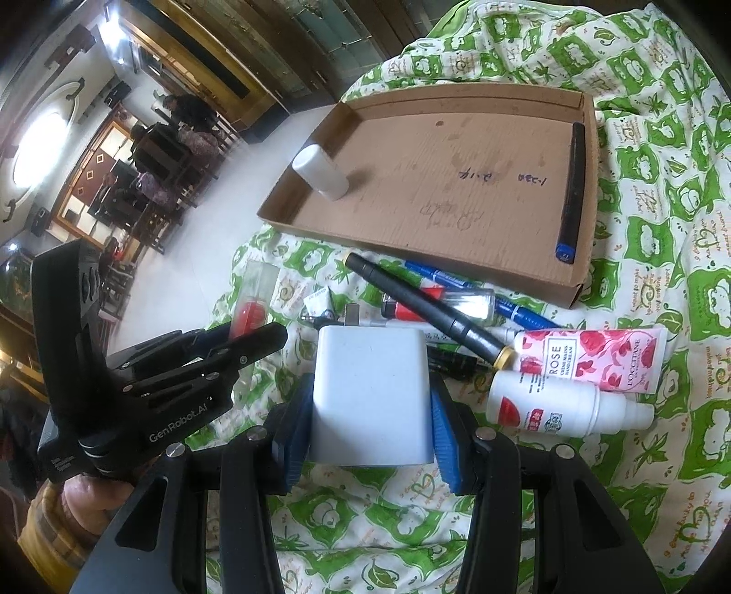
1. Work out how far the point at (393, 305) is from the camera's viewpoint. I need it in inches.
7.7 inches
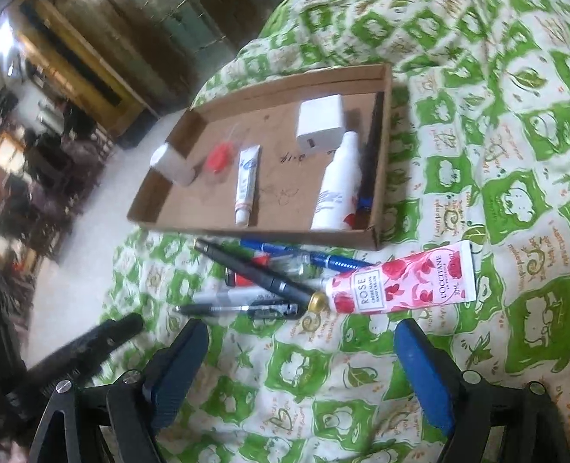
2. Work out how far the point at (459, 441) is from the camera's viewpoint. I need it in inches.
1.5 inches
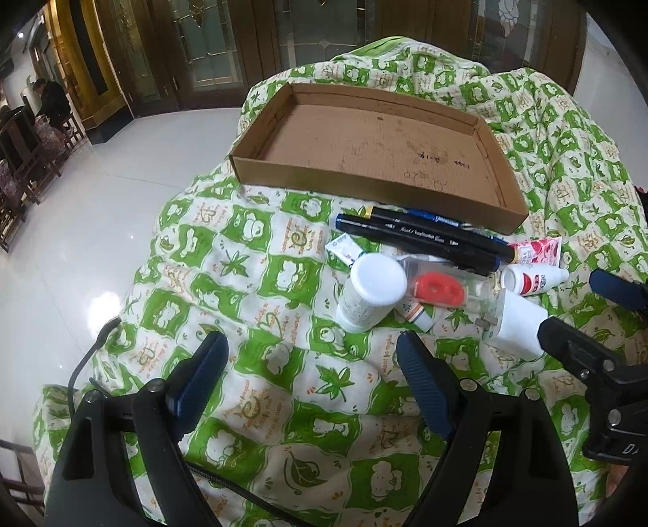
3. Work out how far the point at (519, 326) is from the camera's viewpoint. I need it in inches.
5.5 inches
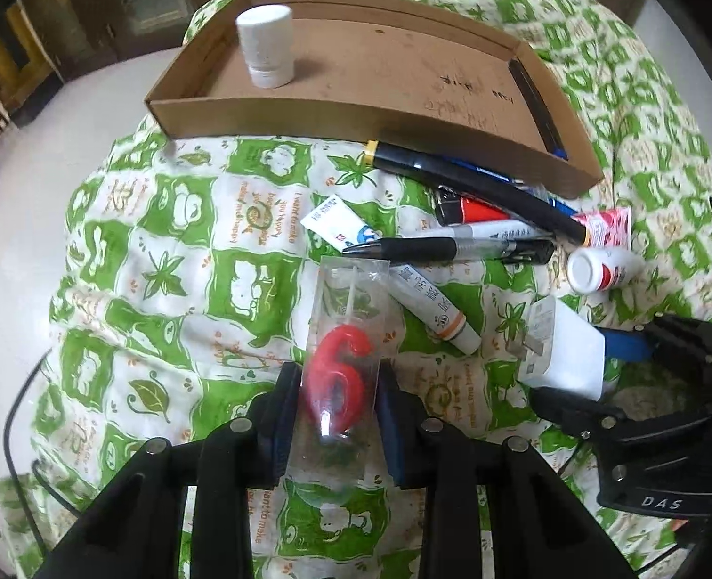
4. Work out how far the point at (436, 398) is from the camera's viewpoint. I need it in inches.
4.7 inches
